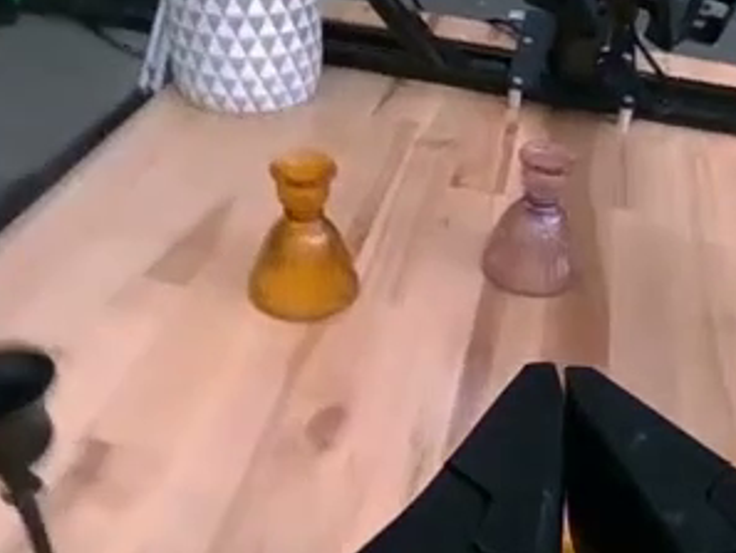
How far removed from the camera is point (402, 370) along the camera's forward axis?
488mm

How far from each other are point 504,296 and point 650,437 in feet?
1.549

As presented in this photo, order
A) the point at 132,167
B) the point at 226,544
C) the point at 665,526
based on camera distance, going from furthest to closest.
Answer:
the point at 132,167 → the point at 226,544 → the point at 665,526

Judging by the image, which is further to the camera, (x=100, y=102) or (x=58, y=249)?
(x=100, y=102)

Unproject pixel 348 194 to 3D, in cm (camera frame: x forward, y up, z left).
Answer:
(63.8, 6.4, 1.2)

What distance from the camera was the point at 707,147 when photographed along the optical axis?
729 millimetres

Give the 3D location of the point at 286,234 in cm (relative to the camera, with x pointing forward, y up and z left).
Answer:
(51.4, 2.6, 4.8)

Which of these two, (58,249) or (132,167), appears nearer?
(58,249)

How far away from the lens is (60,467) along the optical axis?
17.00 inches

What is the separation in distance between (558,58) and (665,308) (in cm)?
33.2

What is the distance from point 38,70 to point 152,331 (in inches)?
15.56

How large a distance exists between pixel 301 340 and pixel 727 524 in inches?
17.78

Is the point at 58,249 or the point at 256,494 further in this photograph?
the point at 58,249

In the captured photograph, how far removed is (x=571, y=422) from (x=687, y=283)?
0.521 metres

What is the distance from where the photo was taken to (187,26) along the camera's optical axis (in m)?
0.704

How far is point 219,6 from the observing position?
26.82 inches

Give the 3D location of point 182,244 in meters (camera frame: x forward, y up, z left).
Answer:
(0.581, 0.022, 0.124)

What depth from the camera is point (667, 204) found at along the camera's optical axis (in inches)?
25.45

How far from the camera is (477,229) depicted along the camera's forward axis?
607 mm

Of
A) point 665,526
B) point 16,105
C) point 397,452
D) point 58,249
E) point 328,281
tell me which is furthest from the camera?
point 16,105

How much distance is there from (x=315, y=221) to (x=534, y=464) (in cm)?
44.4

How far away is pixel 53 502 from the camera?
1.362 feet

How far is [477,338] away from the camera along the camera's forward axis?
0.511 meters
